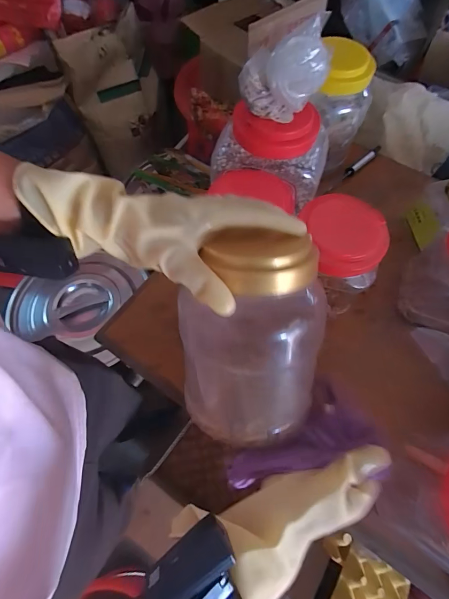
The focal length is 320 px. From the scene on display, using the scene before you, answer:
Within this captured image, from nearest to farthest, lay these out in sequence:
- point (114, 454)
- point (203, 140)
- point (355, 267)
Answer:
1. point (355, 267)
2. point (203, 140)
3. point (114, 454)

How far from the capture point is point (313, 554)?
70.0 centimetres

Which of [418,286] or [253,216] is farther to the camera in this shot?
[418,286]

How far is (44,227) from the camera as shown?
0.273 m

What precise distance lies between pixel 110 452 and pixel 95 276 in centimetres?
52.6

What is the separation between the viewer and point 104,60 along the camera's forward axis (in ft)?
3.869

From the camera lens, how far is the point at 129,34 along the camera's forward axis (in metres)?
1.235

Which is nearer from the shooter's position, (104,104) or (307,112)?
(307,112)

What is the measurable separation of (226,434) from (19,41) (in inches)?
57.35

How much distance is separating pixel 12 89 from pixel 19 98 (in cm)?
3.5

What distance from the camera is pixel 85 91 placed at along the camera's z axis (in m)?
1.204

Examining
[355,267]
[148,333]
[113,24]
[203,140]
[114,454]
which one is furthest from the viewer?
[113,24]

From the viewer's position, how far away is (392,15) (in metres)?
1.076

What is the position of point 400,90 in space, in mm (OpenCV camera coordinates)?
(443, -527, 817)

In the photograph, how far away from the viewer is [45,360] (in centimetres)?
36.2

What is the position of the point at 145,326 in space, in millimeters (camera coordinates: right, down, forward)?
(-123, 42, 500)

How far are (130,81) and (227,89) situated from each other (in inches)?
18.36

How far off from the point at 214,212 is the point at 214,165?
26.8 cm

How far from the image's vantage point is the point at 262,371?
0.928 feet

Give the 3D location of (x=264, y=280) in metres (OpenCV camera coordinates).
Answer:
(0.033, -0.015, 0.261)

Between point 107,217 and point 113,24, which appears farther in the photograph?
point 113,24

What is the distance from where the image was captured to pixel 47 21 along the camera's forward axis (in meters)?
1.103

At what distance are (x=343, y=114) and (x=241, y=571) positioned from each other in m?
0.631
